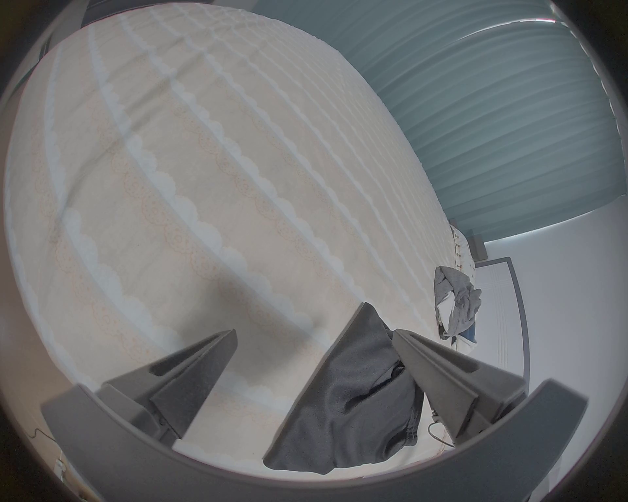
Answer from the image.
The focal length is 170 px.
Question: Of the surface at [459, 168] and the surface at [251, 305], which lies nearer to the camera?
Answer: The surface at [251, 305]

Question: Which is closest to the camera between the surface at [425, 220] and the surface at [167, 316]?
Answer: The surface at [167, 316]

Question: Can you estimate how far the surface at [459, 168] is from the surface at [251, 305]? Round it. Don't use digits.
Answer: One hundred sixty-nine centimetres

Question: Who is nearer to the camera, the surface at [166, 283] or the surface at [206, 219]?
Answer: The surface at [166, 283]

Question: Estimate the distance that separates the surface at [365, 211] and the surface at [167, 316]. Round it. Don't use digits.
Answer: Twenty-eight centimetres

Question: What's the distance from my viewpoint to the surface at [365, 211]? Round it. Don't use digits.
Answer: Twenty-seven centimetres

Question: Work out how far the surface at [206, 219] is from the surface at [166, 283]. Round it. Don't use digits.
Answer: Six centimetres

